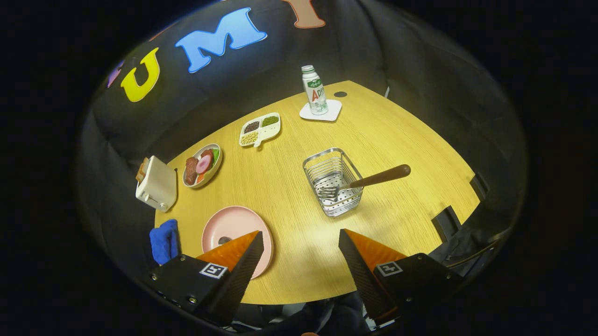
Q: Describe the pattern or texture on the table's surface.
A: light wood grain
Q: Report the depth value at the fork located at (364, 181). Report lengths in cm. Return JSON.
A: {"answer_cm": 17.1}
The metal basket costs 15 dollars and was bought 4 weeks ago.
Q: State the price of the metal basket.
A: 15 dollars
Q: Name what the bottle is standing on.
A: a white coaster or mat
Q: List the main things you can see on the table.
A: There is a toaster, a bowl of food, a divided tray, a bottle on a white mat, a metal basket with a utensil, a pink plate and a blue cloth.
